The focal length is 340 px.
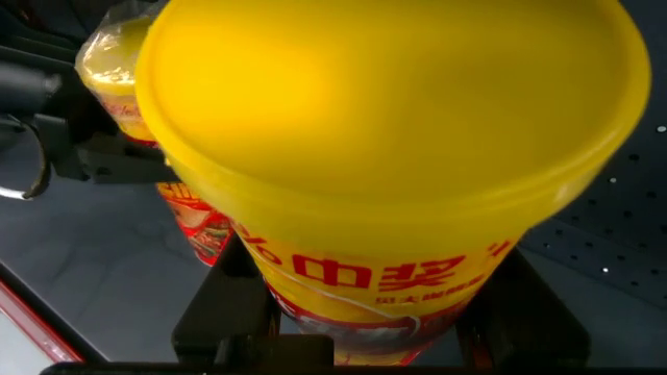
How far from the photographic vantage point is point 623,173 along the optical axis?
9.59 inches

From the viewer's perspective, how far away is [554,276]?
318 millimetres

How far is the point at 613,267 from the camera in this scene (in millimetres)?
299

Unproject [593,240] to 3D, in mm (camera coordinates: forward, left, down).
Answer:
(293, -225, 45)

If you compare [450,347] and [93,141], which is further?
[450,347]

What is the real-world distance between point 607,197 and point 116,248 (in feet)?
1.425

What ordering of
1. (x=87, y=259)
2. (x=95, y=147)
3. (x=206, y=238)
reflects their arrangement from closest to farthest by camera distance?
1. (x=95, y=147)
2. (x=206, y=238)
3. (x=87, y=259)

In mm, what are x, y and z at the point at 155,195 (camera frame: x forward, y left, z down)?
(382, 197, 8)

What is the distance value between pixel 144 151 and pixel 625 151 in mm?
307

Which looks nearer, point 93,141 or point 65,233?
point 93,141

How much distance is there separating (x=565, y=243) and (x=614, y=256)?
0.036m

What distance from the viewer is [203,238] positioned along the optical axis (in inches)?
10.41

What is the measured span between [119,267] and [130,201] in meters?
0.083

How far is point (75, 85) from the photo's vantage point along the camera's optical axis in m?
0.180

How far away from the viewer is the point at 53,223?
35.7cm

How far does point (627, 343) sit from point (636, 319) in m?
0.027

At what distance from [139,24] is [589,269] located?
39.4 cm

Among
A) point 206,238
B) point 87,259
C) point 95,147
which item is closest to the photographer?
point 95,147

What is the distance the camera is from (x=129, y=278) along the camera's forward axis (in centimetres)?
31.6

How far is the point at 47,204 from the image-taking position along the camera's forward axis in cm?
37.5

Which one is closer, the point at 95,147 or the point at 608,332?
the point at 95,147

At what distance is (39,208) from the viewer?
0.370 m

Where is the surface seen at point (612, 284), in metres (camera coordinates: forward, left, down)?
(0.310, -0.255, 0.088)
